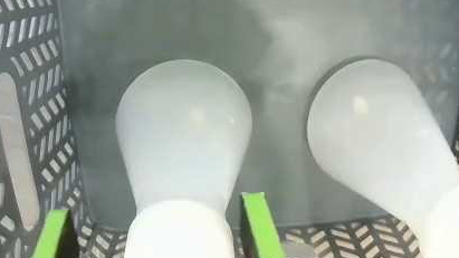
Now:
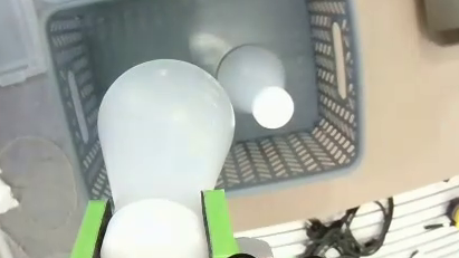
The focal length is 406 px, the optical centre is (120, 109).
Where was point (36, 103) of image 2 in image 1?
hidden
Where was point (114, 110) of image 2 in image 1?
moved
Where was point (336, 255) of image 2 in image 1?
out of view
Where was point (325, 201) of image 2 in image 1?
out of view
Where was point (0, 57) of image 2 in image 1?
out of view
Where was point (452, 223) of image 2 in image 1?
out of view
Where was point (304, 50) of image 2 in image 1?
[447, 83]
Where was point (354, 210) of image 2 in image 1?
out of view
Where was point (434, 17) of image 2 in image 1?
out of view
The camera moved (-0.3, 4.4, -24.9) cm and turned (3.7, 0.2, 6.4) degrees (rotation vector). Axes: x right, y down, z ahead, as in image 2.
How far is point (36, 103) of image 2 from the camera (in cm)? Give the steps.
Same point in image 1: hidden, so can't triangulate
Depth by eye ~ 147.9 cm
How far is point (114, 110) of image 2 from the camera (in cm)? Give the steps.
Same point in image 1: it moved, so can't triangulate
Depth by eye ~ 21.1 cm
